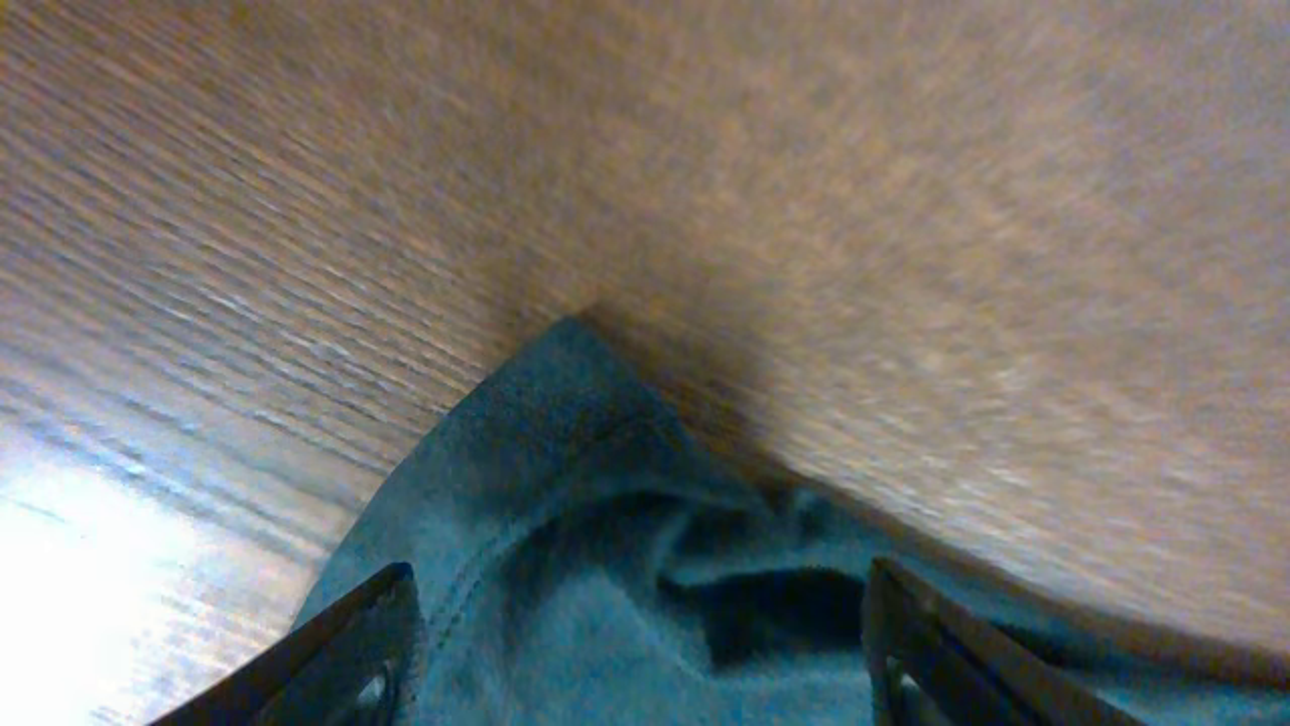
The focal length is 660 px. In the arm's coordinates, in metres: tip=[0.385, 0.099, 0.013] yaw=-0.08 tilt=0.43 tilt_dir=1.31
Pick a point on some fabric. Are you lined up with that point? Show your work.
Fabric: at (641, 593)
Where the gripper would land: (632, 549)
Offset right in the image ≈ 0.002 m
Offset up in the image ≈ -0.008 m
Image right, in the arm's axes = (cos(yaw), sin(yaw)) = (cos(-0.08), sin(-0.08)) = (0.997, -0.080)
Image up, in the arm's axes = (-sin(yaw), cos(yaw)) = (0.080, 0.997)
Move = offset right * image right + offset up * image up = 0.002 * (0.997, -0.080) + (-0.008) * (0.080, 0.997) = (0.001, -0.008) m
Goal = tip + move = (0.385, 0.099) + (0.001, -0.008) = (0.386, 0.091) m
Distance to move = sqrt(0.001^2 + (-0.008)^2) = 0.008 m
Lined up (within 0.02 m)? 0.008 < 0.02, so yes
